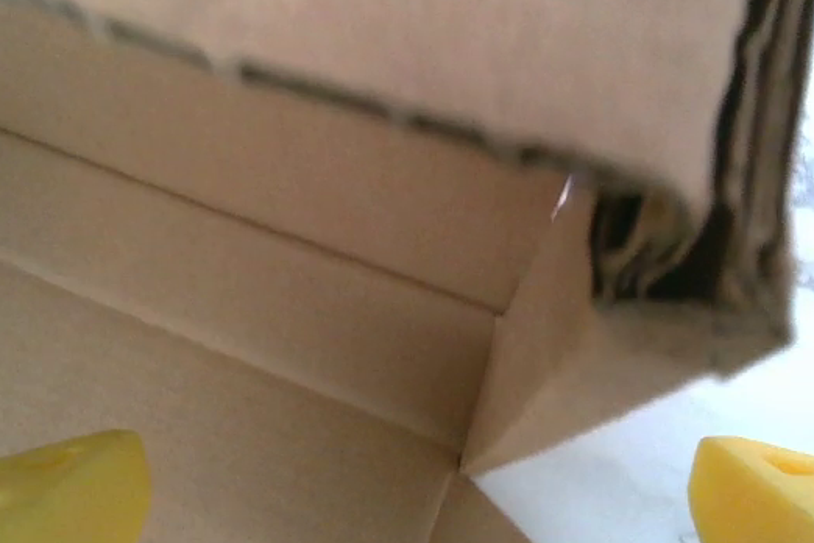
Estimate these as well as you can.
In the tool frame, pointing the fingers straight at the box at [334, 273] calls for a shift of 0.03 m to the left and 0.03 m down.
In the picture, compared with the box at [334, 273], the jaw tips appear lower.
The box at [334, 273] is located 0.12 m from the end effector's fingertips.
